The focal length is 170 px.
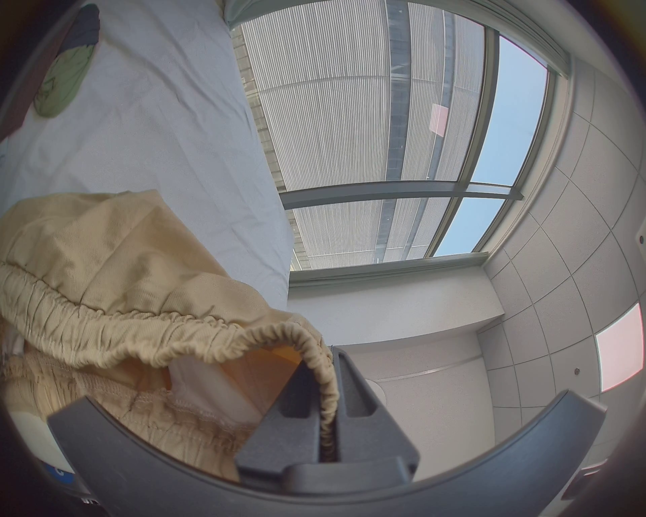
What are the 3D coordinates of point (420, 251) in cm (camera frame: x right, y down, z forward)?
(126.0, -10.3, 208.0)

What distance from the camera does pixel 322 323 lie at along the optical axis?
6.234 feet

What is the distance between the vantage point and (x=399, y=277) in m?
2.093

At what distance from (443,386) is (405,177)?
8.793ft

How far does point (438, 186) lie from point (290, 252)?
1.441 m

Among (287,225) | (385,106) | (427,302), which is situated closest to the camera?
(385,106)

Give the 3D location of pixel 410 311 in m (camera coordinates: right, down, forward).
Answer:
(1.028, 0.610, 1.861)

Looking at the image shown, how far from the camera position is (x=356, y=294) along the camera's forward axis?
2.042 m

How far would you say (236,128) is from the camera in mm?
629

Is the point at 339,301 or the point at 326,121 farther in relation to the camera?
the point at 339,301

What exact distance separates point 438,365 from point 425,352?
28.3cm

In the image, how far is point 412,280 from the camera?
2055 millimetres

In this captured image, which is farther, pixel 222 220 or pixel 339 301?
pixel 339 301

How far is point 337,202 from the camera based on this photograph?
137.0cm

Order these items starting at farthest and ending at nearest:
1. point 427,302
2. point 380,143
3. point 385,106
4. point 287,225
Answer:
point 427,302 > point 287,225 > point 380,143 > point 385,106

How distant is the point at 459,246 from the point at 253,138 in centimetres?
264.0

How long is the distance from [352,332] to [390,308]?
1.714 ft

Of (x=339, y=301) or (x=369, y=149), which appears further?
(x=339, y=301)

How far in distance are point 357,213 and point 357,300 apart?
1.014 metres

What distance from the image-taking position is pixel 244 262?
0.701 meters

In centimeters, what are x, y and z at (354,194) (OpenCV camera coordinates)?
(25.4, -51.7, 133.3)

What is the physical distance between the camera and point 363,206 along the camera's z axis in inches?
57.97

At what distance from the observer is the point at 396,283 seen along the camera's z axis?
2.055 m
